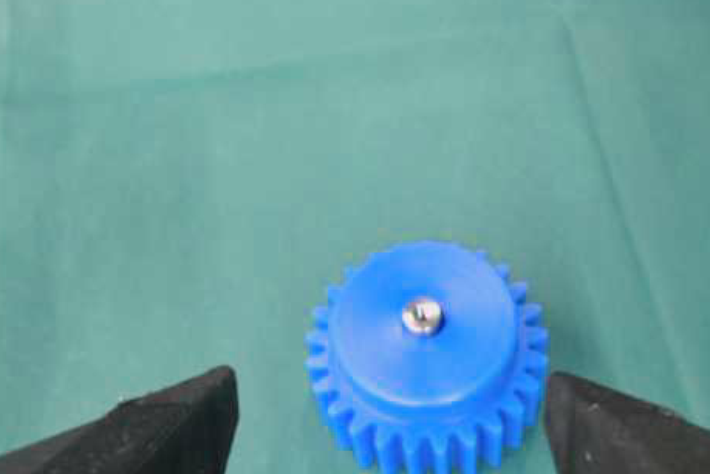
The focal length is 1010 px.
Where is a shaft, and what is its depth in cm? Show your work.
Pixel: (421, 315)
Endpoints: (402, 316), (443, 316)
Size in the image = 443 - 402 = 41 px
Real size ~ 1.2 cm
Depth = focal length * real size / size in the image = 1010 * 1.2 / 41 = 29.6 cm
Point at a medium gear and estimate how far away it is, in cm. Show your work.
Pixel: (426, 360)
Endpoints: (305, 364), (546, 364)
Size in the image = 546 - 305 = 241 px
Real size ~ 7.8 cm
Depth = focal length * real size / size in the image = 1010 * 7.8 / 241 = 32.7 cm
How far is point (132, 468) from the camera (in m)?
0.109
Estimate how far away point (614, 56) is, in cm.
41.8
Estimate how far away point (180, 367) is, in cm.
36.3
